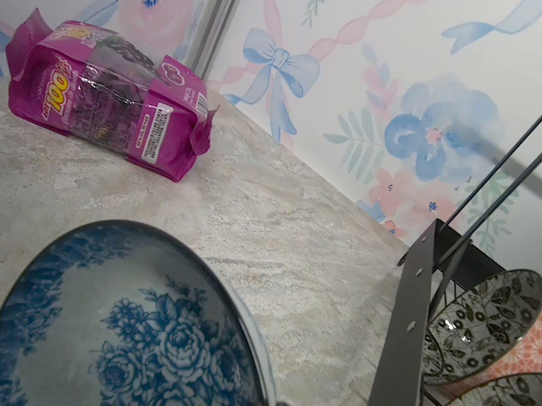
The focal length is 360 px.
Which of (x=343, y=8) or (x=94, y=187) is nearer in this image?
(x=94, y=187)

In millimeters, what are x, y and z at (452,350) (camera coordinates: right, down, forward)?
(162, 123, 317)

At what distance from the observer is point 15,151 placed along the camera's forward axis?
269 mm

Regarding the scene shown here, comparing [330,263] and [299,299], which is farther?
[330,263]

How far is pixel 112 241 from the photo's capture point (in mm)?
134

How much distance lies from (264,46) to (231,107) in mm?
111

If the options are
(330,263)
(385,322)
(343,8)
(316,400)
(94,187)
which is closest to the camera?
(316,400)

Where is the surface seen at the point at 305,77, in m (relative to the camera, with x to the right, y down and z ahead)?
(0.057, -0.191, 0.600)

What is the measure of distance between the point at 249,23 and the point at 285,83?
11.2cm

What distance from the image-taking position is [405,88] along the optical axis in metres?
0.543

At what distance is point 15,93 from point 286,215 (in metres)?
0.270

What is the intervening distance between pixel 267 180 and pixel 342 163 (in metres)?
0.192

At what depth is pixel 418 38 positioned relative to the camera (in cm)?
52.4

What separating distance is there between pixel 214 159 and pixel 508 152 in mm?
406

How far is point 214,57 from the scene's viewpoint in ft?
2.150

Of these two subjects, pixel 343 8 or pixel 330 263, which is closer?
pixel 330 263

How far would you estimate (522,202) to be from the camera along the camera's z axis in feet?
1.670

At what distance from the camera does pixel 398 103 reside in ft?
1.805

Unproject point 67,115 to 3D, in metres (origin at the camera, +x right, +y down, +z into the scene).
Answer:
(-0.168, -0.067, 0.302)

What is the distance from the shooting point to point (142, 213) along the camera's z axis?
0.291 metres

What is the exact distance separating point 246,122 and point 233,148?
122 millimetres

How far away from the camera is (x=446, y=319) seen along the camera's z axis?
13.04 inches

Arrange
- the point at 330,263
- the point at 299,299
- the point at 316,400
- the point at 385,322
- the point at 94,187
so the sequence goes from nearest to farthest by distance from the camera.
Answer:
1. the point at 316,400
2. the point at 94,187
3. the point at 299,299
4. the point at 385,322
5. the point at 330,263
